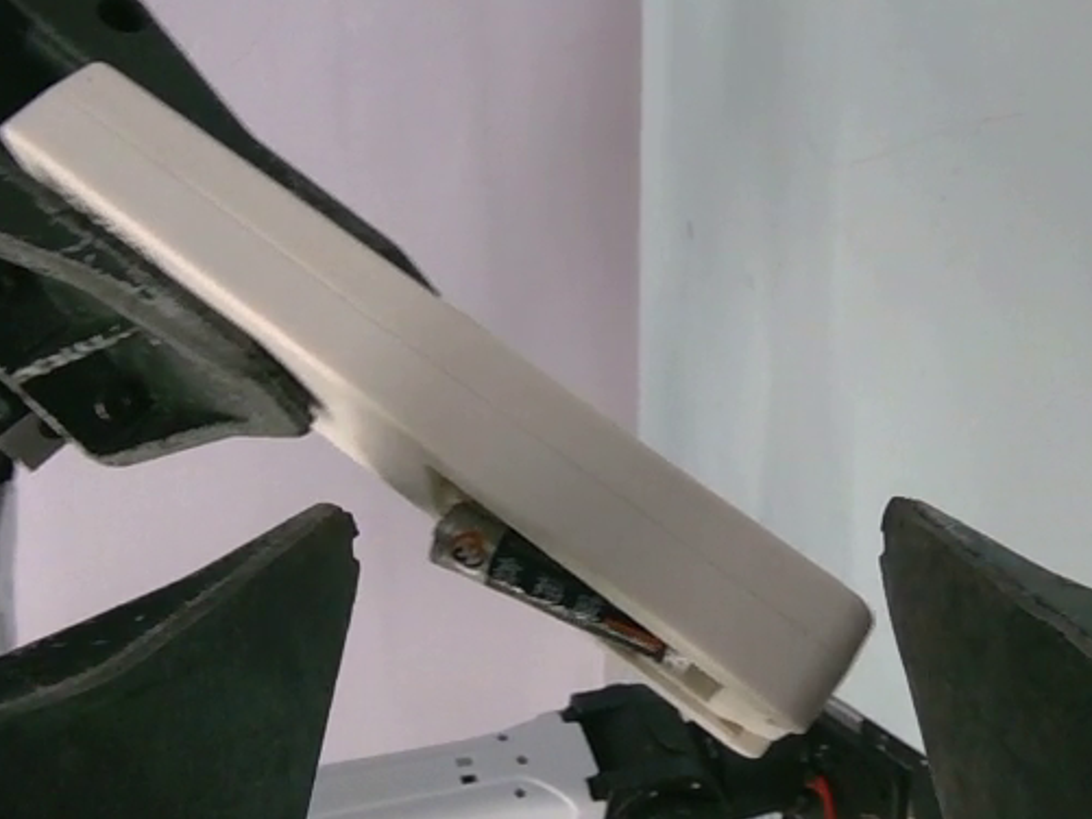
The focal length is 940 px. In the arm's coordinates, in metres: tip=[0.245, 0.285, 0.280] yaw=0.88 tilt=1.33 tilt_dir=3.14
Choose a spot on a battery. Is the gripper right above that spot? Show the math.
Battery: pixel (482, 549)
Where the gripper would land: (618, 520)
Offset right in the image ≈ 0.010 m (measured in the arm's xy plane; from this camera angle, the point appears left of the landing spot)
Offset up in the image ≈ -0.002 m
Image right, in the arm's axes = (cos(yaw), sin(yaw)) = (cos(0.88), sin(0.88)) = (0.637, 0.771)
Image up, in the arm's axes = (-sin(yaw), cos(yaw)) = (-0.771, 0.637)
Move = offset right · image right + offset up · image up = 0.010 · (0.637, 0.771) + (-0.002) · (-0.771, 0.637) = (0.008, 0.006) m
New position = tip + move = (0.245, 0.285) + (0.008, 0.006) = (0.253, 0.291) m
Distance to move = √(0.008² + 0.006²) = 0.010 m
Lined up (within 0.02 m)? 0.010 < 0.02, so yes
